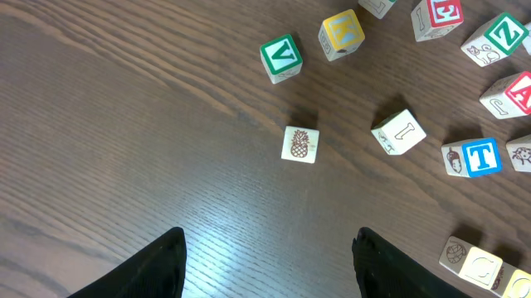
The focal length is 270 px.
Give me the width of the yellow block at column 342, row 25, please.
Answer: approximately 0.030 metres
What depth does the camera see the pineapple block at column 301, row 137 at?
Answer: approximately 0.239 metres
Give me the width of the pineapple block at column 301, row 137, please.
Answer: approximately 0.029 metres
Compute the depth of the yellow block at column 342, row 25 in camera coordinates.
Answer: approximately 0.240 metres
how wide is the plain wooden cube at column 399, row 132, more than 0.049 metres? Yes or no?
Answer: no
